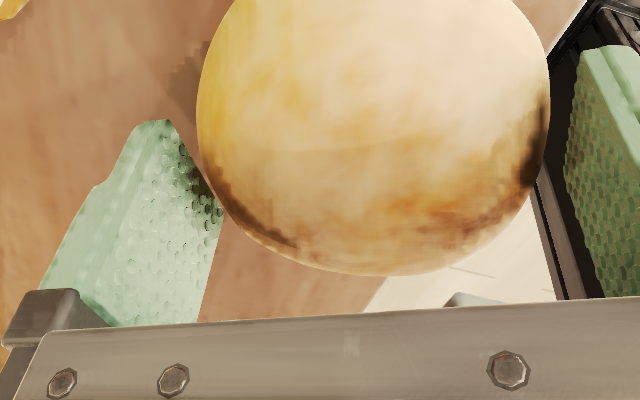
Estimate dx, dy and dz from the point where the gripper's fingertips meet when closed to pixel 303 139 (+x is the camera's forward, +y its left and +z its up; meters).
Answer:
(-0.032, 0.016, -0.002)

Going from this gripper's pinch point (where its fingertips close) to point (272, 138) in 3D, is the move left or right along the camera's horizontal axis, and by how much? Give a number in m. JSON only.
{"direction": "left", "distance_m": 0.022}

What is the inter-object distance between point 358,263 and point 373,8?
57 mm

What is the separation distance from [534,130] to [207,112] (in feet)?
0.235

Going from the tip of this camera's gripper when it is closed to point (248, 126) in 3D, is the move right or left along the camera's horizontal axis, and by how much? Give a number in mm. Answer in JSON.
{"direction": "left", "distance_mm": 27}

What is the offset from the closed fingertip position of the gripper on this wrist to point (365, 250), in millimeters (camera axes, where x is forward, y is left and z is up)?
(-16, 2, -25)

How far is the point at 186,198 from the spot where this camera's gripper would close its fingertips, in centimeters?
4.9

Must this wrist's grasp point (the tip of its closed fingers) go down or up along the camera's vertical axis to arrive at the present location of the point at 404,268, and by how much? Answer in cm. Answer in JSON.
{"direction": "down", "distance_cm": 3.0}

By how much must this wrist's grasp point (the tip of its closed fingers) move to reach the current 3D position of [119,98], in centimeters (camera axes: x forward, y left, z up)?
(2.6, 7.4, 1.8)

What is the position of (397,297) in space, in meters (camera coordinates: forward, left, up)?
(1.935, -0.296, -0.372)

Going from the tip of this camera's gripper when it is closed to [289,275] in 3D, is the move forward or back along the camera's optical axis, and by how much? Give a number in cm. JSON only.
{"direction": "forward", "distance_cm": 9.2}

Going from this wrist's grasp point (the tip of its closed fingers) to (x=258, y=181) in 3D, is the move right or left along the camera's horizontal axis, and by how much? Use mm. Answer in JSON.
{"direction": "left", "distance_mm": 26}

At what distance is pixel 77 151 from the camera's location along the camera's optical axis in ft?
0.573

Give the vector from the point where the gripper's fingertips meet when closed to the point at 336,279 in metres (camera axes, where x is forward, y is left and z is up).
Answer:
(0.091, 0.005, -0.048)

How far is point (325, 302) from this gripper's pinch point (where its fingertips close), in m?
0.124

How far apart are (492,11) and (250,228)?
0.072m

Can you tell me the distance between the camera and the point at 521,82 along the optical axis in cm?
10.1

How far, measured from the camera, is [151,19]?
135 millimetres

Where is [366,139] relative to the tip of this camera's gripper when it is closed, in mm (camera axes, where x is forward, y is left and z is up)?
(-35, 4, -2)

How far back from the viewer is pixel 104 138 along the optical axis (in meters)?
0.169
